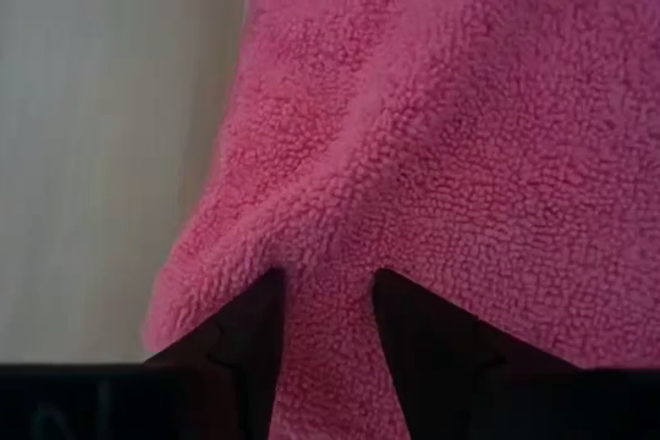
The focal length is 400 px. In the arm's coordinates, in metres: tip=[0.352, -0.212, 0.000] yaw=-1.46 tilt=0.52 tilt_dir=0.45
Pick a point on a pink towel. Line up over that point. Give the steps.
Pink towel: at (328, 262)
Going straight down, the gripper lands at: (336, 292)
Gap right in the picture ≈ -0.002 m
Gap up in the picture ≈ 0.008 m
Picture right, in the arm's axes = (cos(yaw), sin(yaw)) = (cos(-1.46), sin(-1.46)) = (0.111, -0.994)
Picture up, in the arm's axes = (-sin(yaw), cos(yaw)) = (0.994, 0.111)
Move = gap right × picture right + gap up × picture up = -0.002 × (0.111, -0.994) + 0.008 × (0.994, 0.111) = (0.008, 0.003) m
Goal = tip + move = (0.352, -0.212) + (0.008, 0.003) = (0.360, -0.209) m
Length of the move = √(0.008² + 0.003²) = 0.009 m
Lined up to begin with (within 0.02 m)? 0.009 < 0.02, so yes
